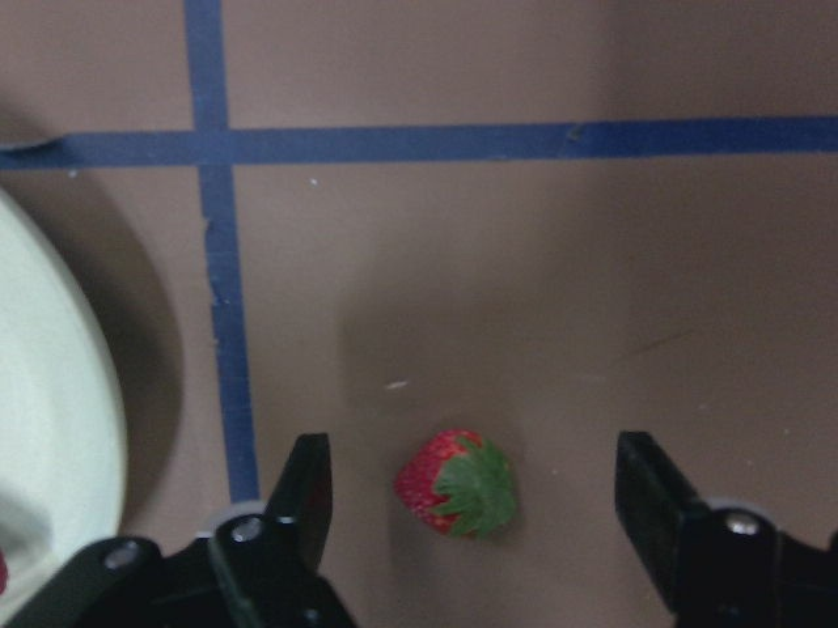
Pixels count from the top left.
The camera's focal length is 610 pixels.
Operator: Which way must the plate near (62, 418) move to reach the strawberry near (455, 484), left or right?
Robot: Right.
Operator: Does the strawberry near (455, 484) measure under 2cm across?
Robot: No.
